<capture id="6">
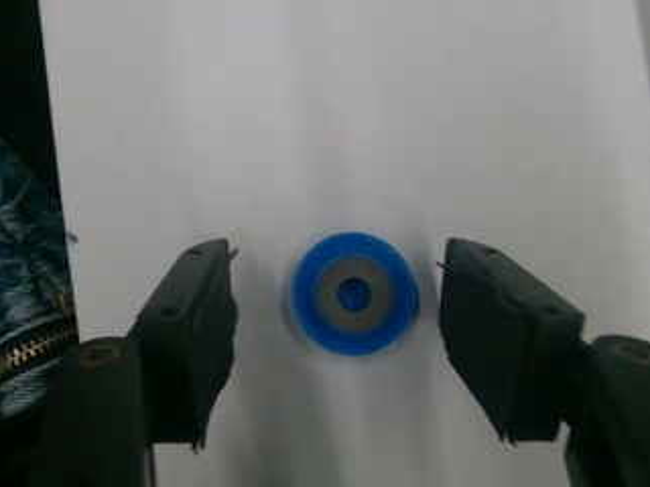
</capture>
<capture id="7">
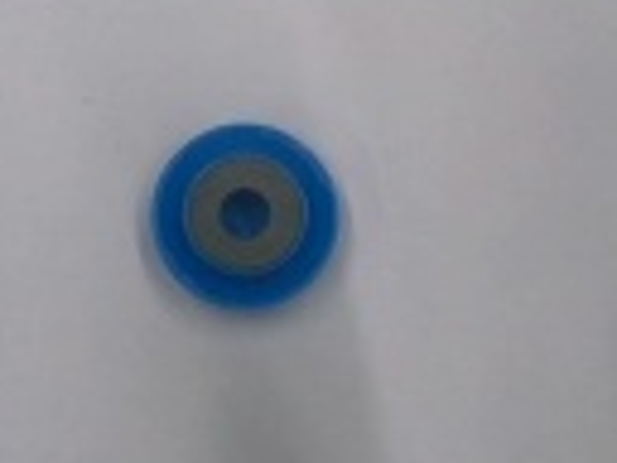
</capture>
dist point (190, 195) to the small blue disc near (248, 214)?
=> 10 mm
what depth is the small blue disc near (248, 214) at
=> 166 mm
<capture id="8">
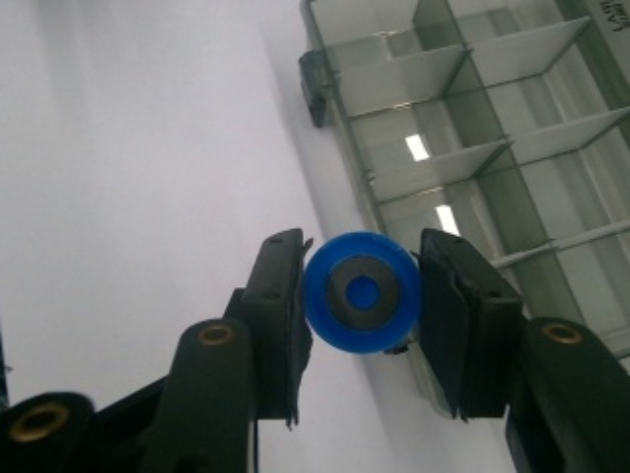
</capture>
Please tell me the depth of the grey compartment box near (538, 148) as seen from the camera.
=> 204 mm
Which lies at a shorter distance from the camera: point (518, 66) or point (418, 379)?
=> point (418, 379)
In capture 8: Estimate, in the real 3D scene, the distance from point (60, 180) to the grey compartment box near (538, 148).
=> 236 mm
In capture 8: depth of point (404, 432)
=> 191 mm
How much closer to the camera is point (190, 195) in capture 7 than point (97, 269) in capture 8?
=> 41 mm
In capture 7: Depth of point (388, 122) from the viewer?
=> 174 mm
